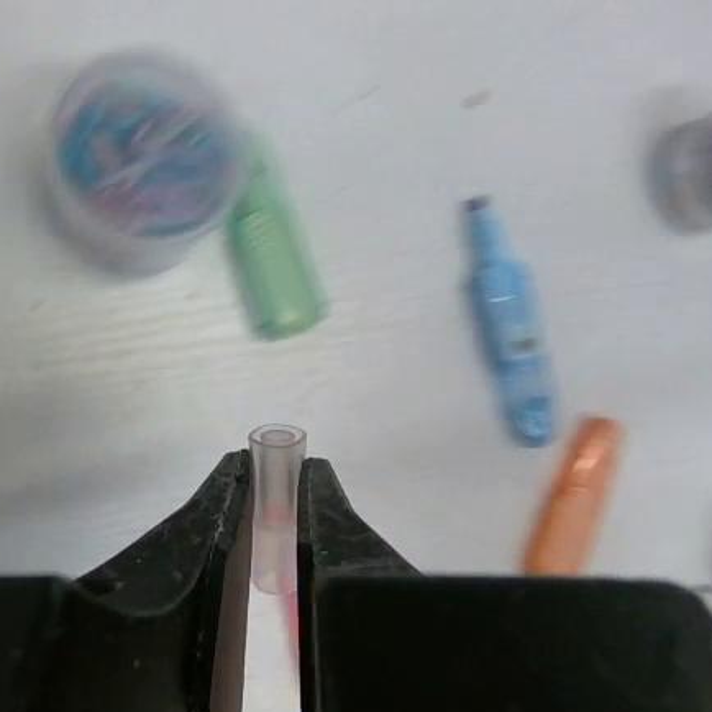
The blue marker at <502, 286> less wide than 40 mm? yes
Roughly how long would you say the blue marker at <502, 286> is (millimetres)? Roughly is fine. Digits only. 118
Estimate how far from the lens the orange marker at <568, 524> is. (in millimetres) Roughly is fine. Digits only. 303
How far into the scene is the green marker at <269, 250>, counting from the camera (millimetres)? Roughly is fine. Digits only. 250
